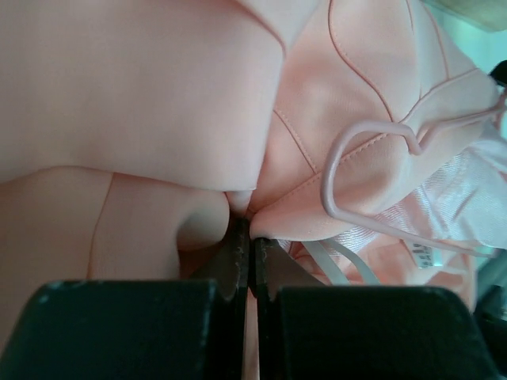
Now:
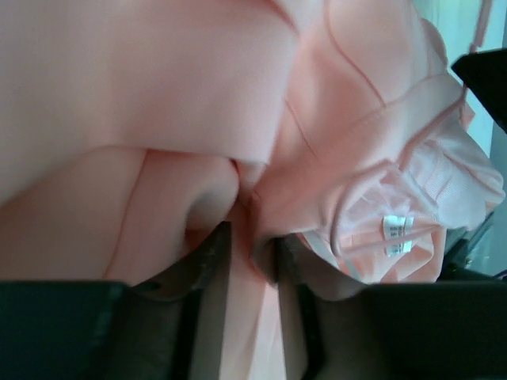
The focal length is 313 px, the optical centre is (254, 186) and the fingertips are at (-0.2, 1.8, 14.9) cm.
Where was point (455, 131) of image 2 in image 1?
[491, 139]
